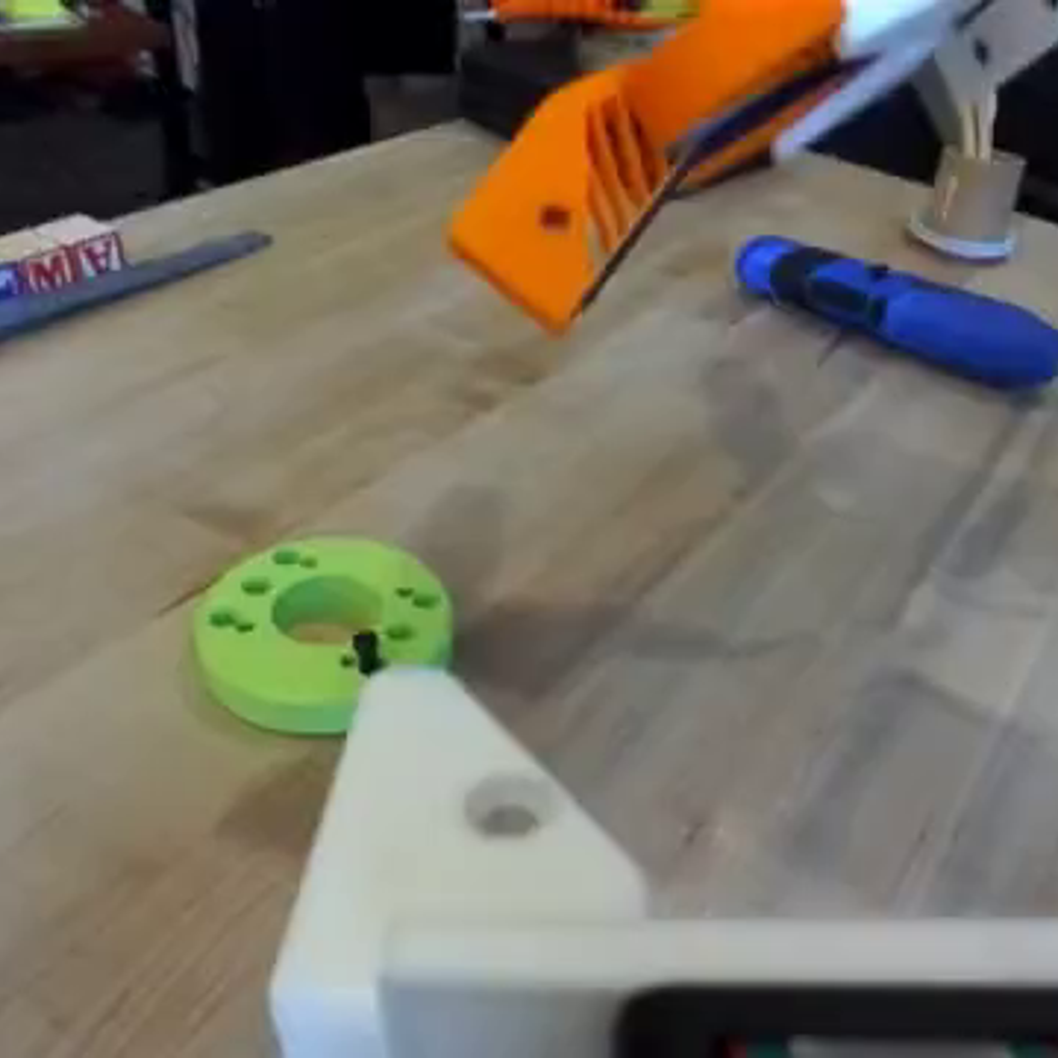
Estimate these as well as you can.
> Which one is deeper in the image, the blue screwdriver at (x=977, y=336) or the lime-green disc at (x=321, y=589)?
blue screwdriver
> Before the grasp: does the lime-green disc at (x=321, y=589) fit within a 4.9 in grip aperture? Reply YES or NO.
YES
